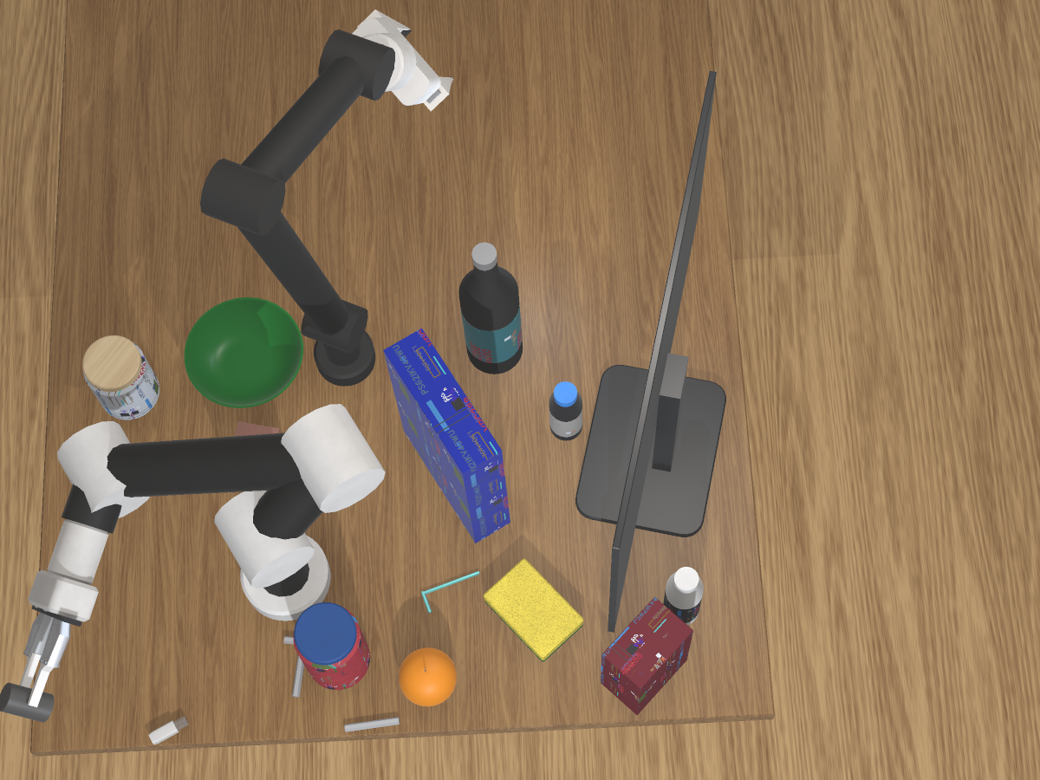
* **farther of pixel (x=959, y=391) and the bottle near (x=490, y=313):** Pixel (x=959, y=391).
* **distance from the jar near (x=120, y=377) to the monitor near (x=620, y=408):** 0.65 m.
* **camera-nearest of the sponge near (x=533, y=609) and pixel (x=30, y=520):** The sponge near (x=533, y=609).
* **the jar near (x=120, y=377) camera range:** 2.46 m.
* **the monitor near (x=620, y=408) camera range:** 2.54 m.
* **range delta pixel (x=862, y=114) minus pixel (x=141, y=378):** 1.23 m.
* **closer to viewer pixel (x=306, y=334) vs pixel (x=36, y=451):** Pixel (x=306, y=334).
